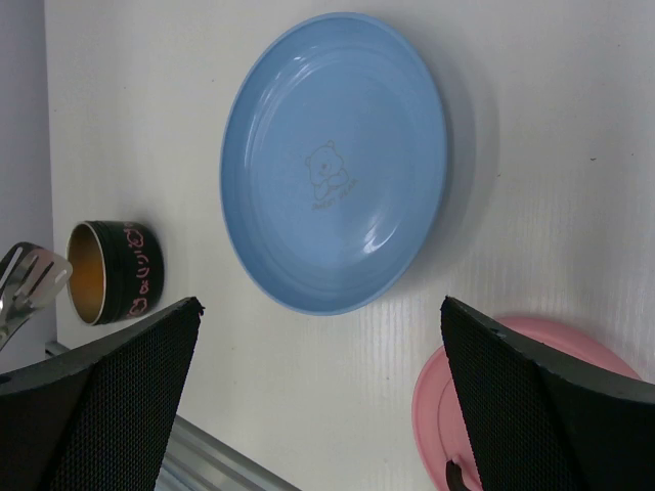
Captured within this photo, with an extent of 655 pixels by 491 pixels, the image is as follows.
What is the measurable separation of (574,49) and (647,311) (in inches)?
5.05

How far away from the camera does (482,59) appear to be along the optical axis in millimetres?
220

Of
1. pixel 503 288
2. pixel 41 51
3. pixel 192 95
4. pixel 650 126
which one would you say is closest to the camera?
pixel 650 126

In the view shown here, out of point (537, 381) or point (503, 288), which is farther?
point (503, 288)

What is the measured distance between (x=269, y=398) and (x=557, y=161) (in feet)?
0.933

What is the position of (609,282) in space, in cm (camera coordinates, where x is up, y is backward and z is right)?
(-1.6, -18.8, 13.4)

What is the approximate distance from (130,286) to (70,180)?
335 millimetres

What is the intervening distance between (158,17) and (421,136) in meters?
0.370

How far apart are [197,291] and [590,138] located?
36.0 cm

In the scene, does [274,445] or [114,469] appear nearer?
[114,469]

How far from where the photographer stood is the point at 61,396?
78mm

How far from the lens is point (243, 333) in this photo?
371 mm

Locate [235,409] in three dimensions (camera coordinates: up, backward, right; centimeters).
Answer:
(-15.4, -38.3, -8.8)

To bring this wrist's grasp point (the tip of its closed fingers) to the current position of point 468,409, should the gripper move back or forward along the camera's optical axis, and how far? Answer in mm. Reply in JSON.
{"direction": "back", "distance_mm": 32}

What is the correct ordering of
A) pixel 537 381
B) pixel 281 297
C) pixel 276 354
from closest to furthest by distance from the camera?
1. pixel 537 381
2. pixel 281 297
3. pixel 276 354

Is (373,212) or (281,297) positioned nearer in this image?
(373,212)

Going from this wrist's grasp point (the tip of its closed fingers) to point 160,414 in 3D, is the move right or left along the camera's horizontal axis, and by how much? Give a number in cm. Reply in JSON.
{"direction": "left", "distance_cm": 4.6}

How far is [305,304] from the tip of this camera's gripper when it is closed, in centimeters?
14.0

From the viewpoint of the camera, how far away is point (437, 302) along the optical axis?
0.245m

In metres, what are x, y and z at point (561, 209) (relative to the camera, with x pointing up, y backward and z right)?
(0.020, -0.199, 0.117)

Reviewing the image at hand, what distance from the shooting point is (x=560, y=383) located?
0.071 meters

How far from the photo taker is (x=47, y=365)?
8.9 centimetres

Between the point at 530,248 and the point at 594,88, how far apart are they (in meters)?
0.081

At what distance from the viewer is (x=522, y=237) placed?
0.212 m

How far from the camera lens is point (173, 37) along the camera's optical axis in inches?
16.67

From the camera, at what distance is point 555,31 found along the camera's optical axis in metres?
0.197

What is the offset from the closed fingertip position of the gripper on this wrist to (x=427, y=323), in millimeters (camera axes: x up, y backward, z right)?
(-27, -101, 66)
